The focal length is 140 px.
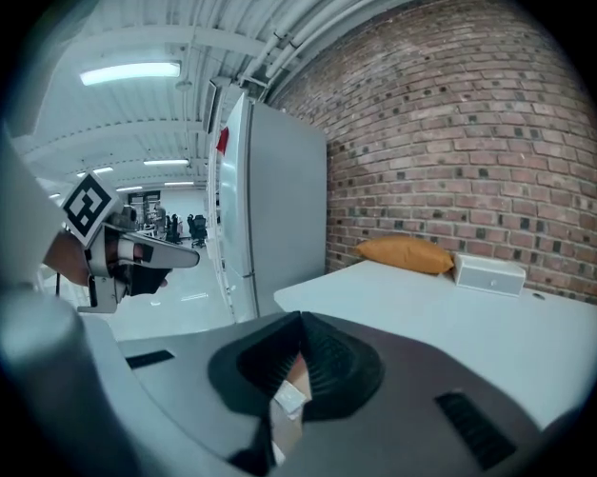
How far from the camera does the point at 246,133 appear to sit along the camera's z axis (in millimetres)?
524

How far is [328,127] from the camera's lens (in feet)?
2.843

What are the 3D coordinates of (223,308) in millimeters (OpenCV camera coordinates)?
(-894, 828, 1488)

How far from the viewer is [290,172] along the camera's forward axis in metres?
0.697

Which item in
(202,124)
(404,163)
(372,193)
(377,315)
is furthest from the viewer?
(202,124)

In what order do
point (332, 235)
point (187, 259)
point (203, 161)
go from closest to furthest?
point (187, 259)
point (332, 235)
point (203, 161)

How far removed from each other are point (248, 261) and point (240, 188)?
12.45 inches

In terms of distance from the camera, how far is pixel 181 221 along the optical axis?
4133mm

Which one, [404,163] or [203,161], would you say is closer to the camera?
[404,163]

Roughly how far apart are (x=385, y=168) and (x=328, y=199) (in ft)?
1.389

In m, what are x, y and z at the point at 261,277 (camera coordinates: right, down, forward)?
(-0.180, 0.188, 0.669)

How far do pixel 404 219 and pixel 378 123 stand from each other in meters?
0.541

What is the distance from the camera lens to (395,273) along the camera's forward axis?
1.492 ft

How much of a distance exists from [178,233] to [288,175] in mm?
4951

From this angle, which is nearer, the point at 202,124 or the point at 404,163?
the point at 404,163

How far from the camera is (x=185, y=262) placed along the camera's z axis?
168 millimetres

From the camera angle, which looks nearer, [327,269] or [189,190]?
[327,269]

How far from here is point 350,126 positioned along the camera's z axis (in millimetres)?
732

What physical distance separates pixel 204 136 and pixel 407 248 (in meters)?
4.230

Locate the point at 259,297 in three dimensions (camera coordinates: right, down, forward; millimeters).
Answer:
(-196, 294, 673)

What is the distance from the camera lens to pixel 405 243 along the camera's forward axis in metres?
0.466

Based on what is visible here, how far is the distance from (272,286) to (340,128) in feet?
3.484

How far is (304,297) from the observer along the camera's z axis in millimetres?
350
